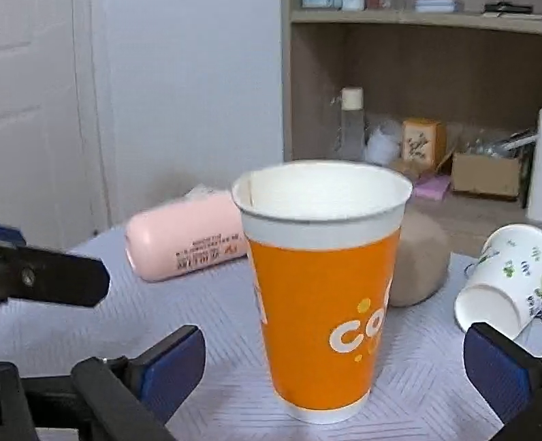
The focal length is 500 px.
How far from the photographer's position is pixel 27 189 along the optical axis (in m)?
1.366

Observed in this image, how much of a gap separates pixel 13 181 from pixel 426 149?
110.7 cm

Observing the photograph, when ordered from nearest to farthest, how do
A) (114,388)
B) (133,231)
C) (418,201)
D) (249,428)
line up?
(114,388), (249,428), (133,231), (418,201)

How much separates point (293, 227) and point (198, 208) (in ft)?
0.758

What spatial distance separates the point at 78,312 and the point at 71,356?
0.198 ft

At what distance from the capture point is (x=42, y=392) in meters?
0.085

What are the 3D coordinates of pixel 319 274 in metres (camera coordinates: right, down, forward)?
(0.022, 0.025, 0.232)

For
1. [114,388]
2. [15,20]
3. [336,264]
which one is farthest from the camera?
[15,20]

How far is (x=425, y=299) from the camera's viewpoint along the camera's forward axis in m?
0.393

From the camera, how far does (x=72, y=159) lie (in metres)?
1.486

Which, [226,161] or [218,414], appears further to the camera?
[226,161]

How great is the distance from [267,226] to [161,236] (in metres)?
0.210

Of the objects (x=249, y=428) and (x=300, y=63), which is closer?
(x=249, y=428)

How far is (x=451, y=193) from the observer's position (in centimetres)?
84.3

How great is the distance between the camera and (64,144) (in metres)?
1.446

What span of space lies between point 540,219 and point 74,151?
1303 mm

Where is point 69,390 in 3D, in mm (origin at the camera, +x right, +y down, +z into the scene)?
(-38, 31, 86)

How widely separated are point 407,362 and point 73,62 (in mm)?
1399

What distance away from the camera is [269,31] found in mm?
1180

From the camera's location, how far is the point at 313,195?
28.1 cm

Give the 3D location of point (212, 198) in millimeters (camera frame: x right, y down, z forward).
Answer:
(-53, -19, 451)

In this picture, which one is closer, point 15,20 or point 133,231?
point 133,231

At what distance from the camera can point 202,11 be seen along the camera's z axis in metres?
1.257
